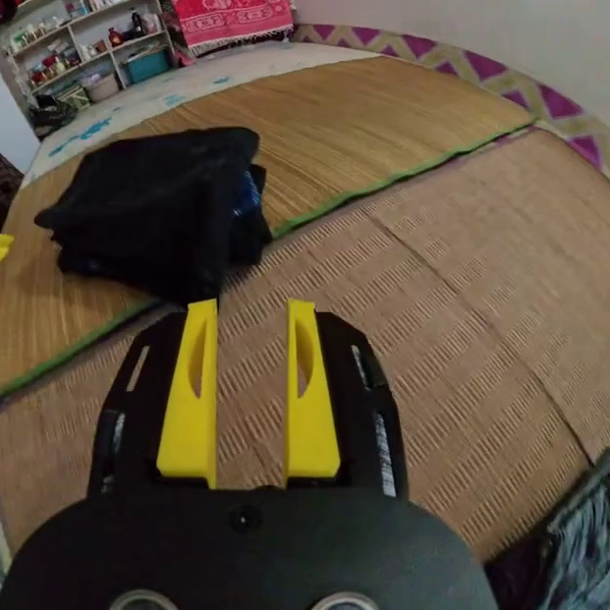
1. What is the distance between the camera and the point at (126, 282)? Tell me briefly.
That's 370 millimeters.
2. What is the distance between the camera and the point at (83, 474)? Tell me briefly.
That's 223 millimeters.
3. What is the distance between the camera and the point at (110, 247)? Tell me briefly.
That's 346 millimeters.
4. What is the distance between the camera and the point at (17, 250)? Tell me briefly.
That's 448 millimeters.
